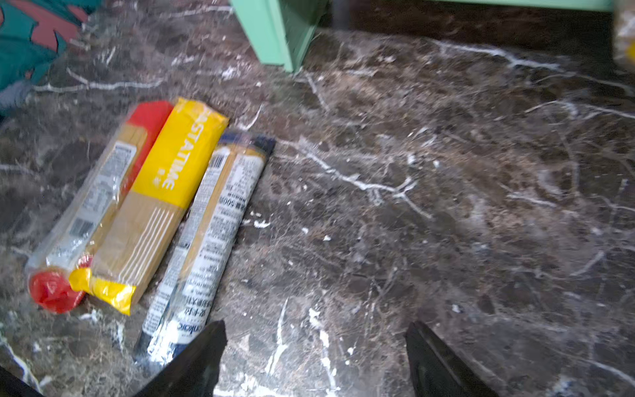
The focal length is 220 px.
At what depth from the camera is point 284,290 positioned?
0.25 metres

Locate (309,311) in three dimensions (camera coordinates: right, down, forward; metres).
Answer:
(-0.007, 0.109, 0.244)

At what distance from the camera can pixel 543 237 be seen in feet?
0.78

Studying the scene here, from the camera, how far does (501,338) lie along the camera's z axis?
0.706 ft

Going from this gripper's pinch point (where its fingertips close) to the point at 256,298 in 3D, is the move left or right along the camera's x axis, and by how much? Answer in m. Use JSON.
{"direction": "left", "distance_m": 0.066}

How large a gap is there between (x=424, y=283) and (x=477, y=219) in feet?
0.31

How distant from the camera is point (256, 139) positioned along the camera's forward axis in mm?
295

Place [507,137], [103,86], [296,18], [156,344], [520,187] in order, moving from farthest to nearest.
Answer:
1. [103,86]
2. [296,18]
3. [507,137]
4. [520,187]
5. [156,344]

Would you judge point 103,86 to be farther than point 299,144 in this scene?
Yes

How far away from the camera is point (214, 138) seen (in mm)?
316

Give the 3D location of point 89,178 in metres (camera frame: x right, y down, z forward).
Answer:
(-0.301, -0.034, 0.297)

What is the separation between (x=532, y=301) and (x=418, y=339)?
23.1cm

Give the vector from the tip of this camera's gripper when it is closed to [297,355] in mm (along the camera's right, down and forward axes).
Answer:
(-17, 96, 137)

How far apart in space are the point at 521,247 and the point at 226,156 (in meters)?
0.35

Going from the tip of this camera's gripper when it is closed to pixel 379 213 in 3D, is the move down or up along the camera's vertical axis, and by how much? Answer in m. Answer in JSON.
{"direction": "up", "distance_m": 0.041}

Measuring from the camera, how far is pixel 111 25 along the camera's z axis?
465 millimetres

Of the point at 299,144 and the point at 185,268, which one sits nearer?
the point at 185,268

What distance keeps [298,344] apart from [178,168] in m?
0.25

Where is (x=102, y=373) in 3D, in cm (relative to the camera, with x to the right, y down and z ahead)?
(-24.2, 17.8, 25.1)

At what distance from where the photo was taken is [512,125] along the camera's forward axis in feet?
0.93

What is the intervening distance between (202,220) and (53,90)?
0.46m

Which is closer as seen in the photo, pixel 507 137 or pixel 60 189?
pixel 507 137

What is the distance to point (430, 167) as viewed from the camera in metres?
0.28

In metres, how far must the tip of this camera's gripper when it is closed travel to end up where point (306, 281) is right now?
0.16

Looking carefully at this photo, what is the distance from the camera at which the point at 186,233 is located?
25.6 cm

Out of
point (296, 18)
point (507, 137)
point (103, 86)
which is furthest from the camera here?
point (103, 86)

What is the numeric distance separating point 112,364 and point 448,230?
41.0 centimetres
